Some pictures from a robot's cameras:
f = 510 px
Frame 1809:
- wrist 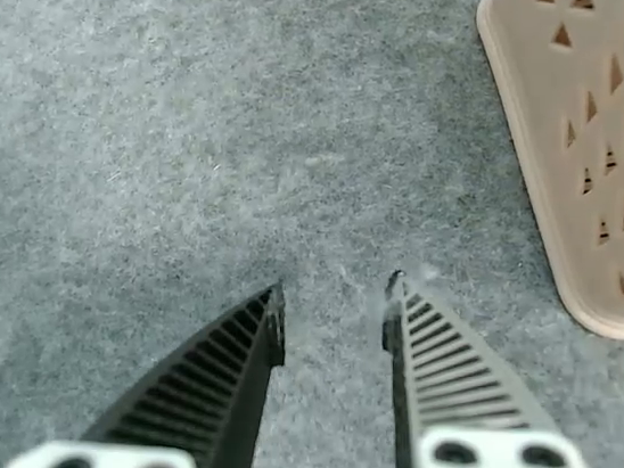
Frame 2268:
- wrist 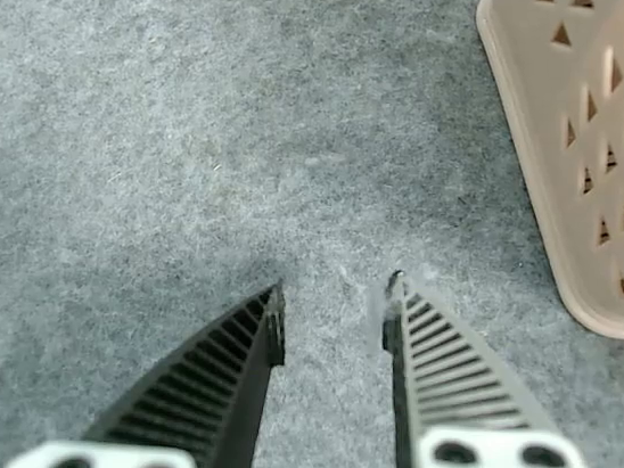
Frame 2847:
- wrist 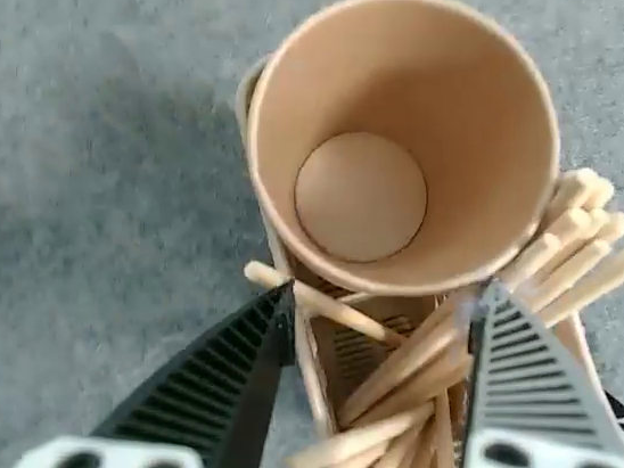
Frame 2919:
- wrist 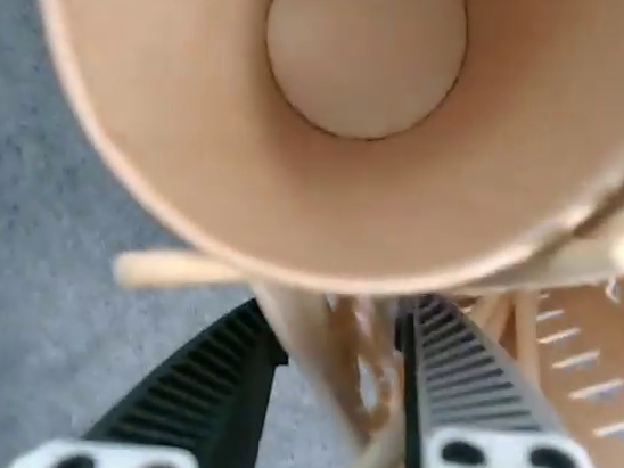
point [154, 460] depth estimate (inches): 3
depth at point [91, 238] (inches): 9
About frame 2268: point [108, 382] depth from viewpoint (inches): 7
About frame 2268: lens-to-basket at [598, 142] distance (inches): 5
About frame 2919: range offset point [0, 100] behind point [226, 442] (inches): 5
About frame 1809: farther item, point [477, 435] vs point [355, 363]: point [355, 363]
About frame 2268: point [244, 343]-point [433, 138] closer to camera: point [244, 343]
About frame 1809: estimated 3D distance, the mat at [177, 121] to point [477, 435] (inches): 7
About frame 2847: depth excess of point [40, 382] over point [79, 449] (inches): 8
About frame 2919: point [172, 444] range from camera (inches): 3
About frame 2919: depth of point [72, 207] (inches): 9
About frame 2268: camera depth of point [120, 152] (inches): 8
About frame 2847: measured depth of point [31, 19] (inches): 12
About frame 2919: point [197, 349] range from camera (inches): 4
